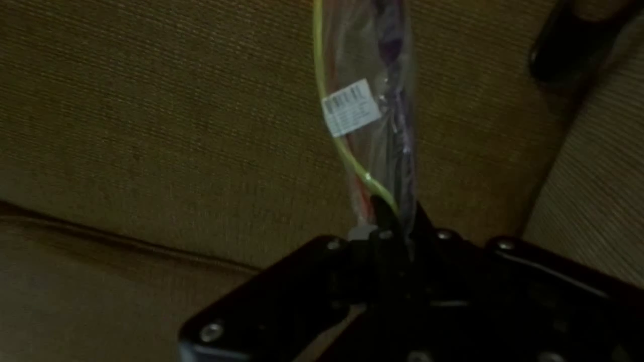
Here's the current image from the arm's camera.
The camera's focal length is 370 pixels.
Need the farther of pixel (80,135) and pixel (26,332) from the camera. Reply in plain English.
For pixel (80,135) versus pixel (26,332), the deeper object is pixel (26,332).
If you stretched a string from pixel (137,65) straight to pixel (462,209), how long would it be? Reply in plain English.
As the crow flies, pixel (137,65) to pixel (462,209) is 31.1 centimetres.
am i right that pixel (501,87) is further from camera than pixel (337,188)
(yes/no)
no
